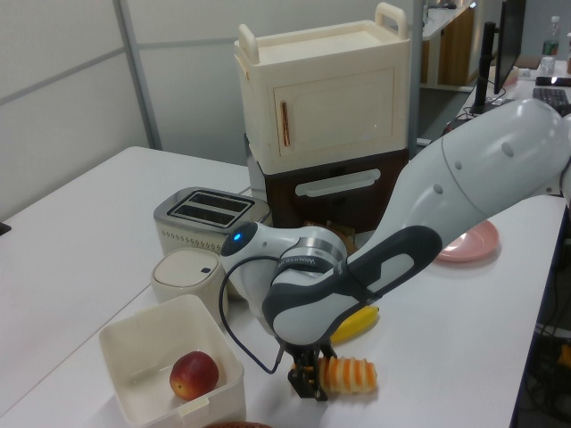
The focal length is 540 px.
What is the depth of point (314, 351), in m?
0.898
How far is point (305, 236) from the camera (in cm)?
76.3
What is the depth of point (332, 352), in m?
0.984
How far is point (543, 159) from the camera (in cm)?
55.6
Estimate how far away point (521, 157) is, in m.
0.560
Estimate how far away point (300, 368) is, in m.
0.877
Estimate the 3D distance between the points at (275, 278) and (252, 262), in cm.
4.9
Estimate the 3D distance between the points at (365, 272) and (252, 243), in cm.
18.6
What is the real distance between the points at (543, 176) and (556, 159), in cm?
2.3
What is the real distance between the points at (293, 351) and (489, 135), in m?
0.471
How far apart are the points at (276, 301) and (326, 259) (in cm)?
9.5
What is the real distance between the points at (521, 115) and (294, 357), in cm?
51.7
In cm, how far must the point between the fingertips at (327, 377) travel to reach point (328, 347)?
5.3
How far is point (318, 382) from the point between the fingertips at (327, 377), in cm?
6.5
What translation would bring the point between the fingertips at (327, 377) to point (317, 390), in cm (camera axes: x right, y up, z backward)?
-2.3, -0.1, 6.5
